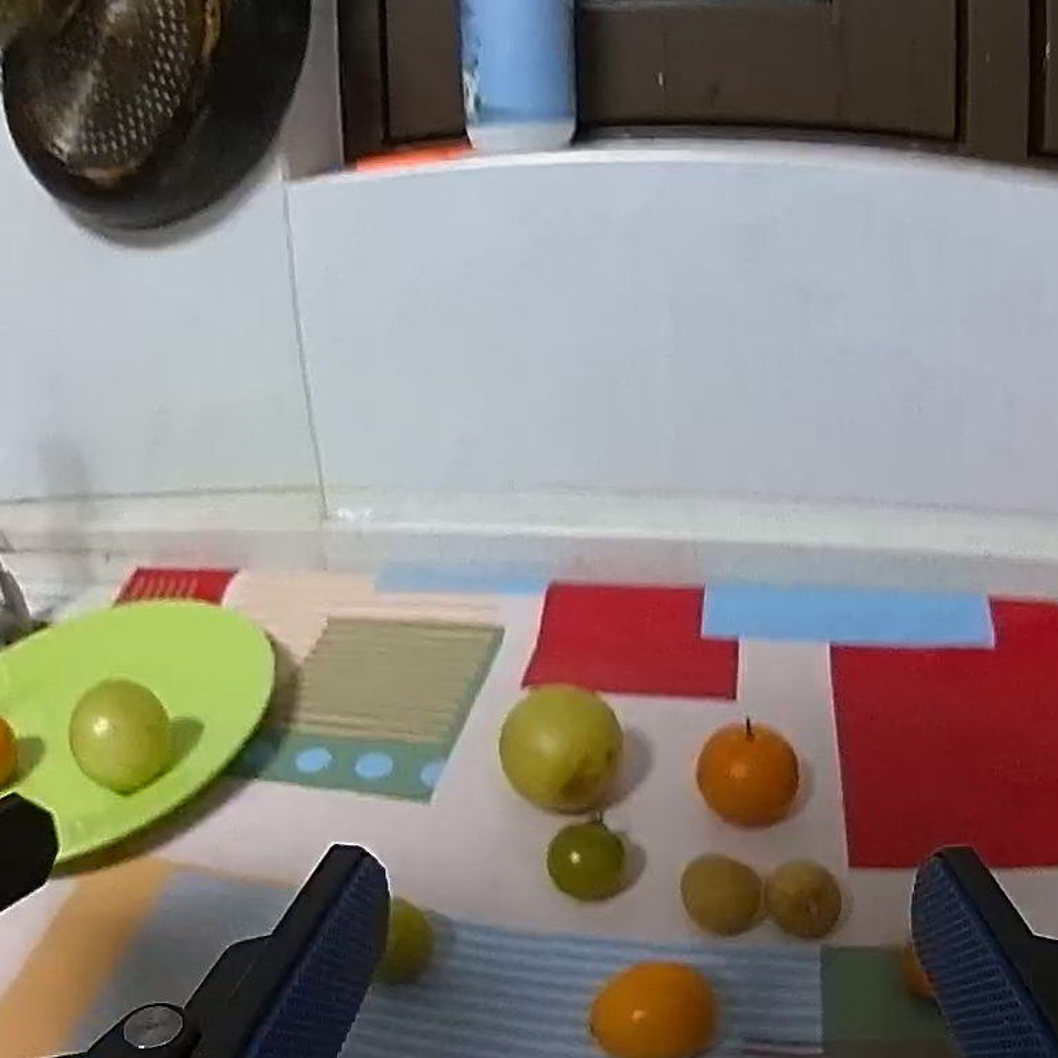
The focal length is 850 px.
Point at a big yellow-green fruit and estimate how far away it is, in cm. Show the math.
Pixel: (560, 744)
Opposite edges: (497, 749), (625, 749)
Apparent size = 625 − 497 = 128 px
Physical size ≈ 5.0 cm
Depth = focal length × physical size ÷ apparent size = 850 × 5.0 ÷ 128 = 33.2 cm
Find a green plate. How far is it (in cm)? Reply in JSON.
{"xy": [198, 653], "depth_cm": 41.7}
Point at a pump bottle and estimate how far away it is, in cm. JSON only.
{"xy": [512, 8], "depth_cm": 34.1}
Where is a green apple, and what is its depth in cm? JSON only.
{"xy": [118, 733], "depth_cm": 31.2}
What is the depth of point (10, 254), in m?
0.415
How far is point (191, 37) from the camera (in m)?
0.308
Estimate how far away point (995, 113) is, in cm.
39.2
